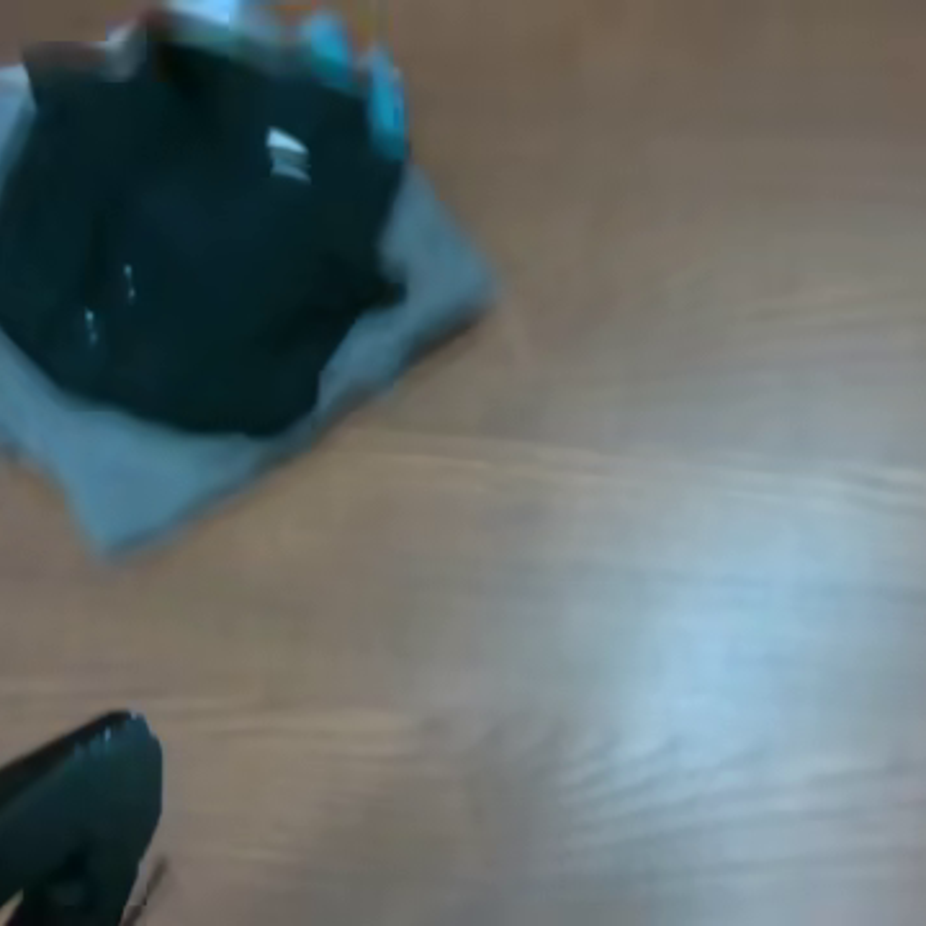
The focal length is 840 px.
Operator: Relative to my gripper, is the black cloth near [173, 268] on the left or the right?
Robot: Left
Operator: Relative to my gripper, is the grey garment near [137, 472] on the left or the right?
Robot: Left
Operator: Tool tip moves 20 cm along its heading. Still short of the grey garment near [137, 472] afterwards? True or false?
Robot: True
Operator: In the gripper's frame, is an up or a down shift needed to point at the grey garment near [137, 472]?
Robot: Down
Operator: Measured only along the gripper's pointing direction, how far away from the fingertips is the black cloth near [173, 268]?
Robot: About 14.0 in
